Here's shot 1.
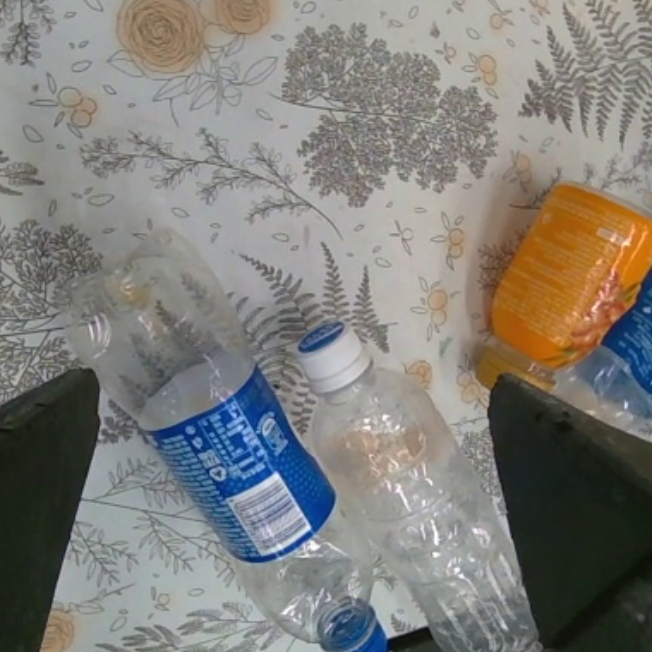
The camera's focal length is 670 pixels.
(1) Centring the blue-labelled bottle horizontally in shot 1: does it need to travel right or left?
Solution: right
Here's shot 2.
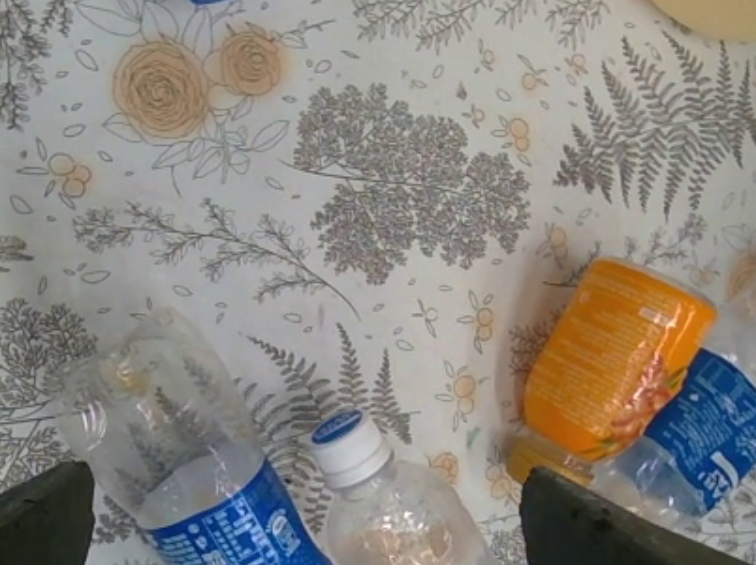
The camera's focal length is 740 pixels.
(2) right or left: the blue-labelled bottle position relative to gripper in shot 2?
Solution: left
